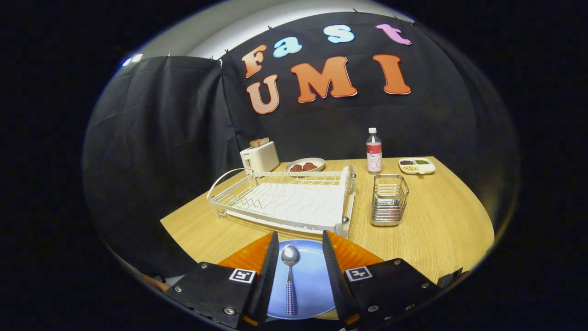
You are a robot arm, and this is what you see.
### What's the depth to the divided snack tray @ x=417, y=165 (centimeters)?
45.9

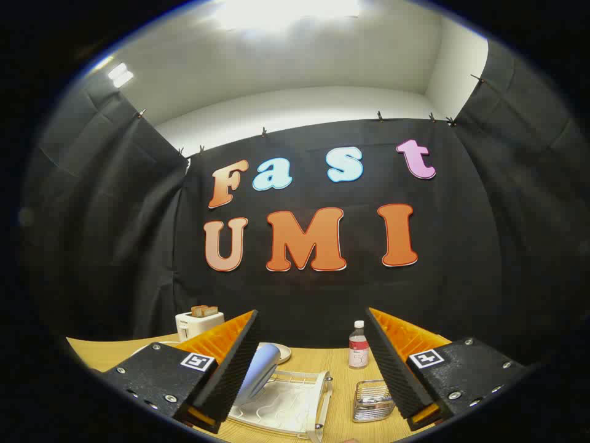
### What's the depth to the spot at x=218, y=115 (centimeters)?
160.4

